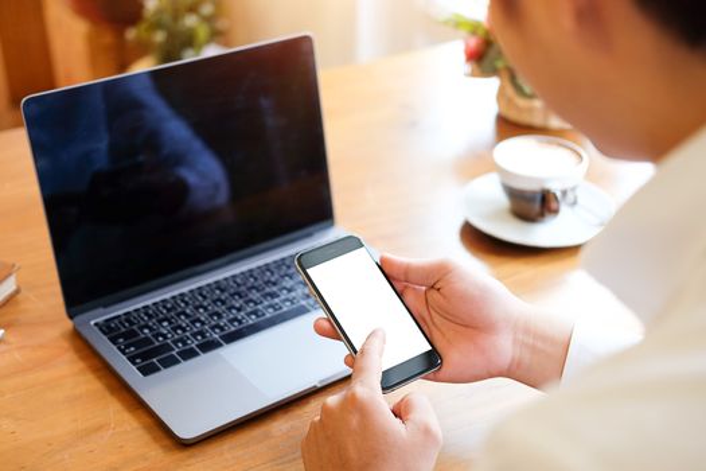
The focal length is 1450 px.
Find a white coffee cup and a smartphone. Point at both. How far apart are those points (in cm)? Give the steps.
White coffee cup: at (539, 174), depth ≈ 136.3 cm
Smartphone: at (367, 308), depth ≈ 117.0 cm
Offset in the image plane ≈ 20.2 cm
Depth offset = 136.3 − 117.0 = 19.3 cm
Straight-line distance = √(offset in the image plane² + depth offset²) = √(20.2² + 19.3²) = 27.9 cm
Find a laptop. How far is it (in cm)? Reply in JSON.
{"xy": [192, 226], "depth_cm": 129.8}
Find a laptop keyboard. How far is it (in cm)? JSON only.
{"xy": [207, 315], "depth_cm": 124.2}
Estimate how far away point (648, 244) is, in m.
0.883
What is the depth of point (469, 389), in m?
1.182
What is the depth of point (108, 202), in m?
1.244
